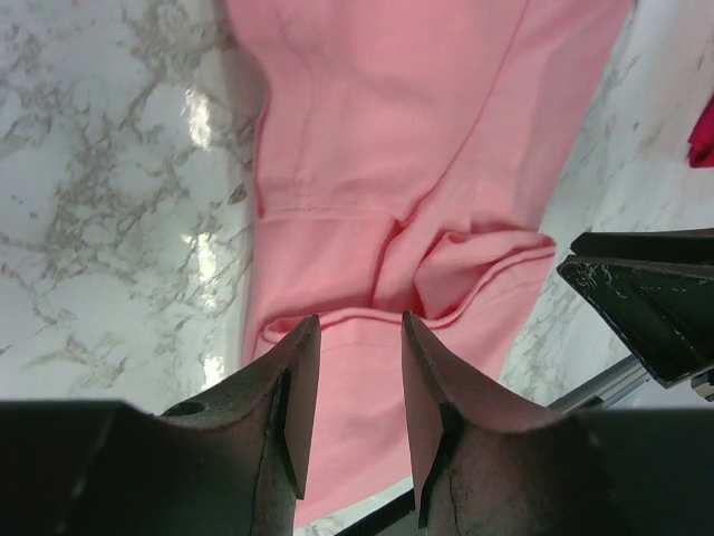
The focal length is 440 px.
Q: Is the surface at (145, 333) nearer than 10 cm to the camera or not?
A: no
Q: Looking at this photo, what's the depth of the surface at (291, 480), in cm?
A: about 9.0 cm
Q: Could you check if the surface at (334, 149) is closer to the camera than 20 cm?
A: yes
